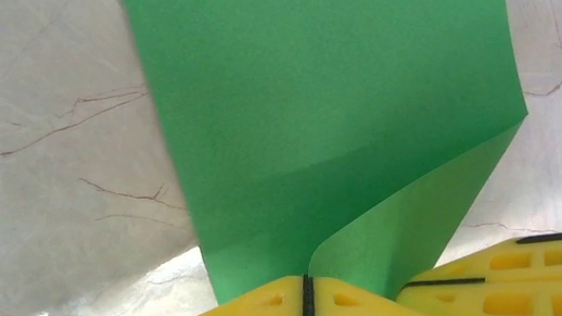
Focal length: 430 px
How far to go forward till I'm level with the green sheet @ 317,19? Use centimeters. 5 centimeters.
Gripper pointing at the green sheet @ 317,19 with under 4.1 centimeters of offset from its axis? No.
